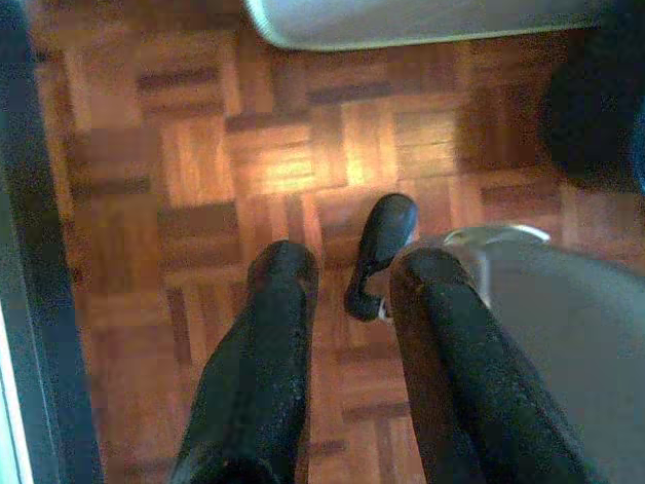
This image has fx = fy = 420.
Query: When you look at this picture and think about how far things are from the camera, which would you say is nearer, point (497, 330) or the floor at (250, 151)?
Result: point (497, 330)
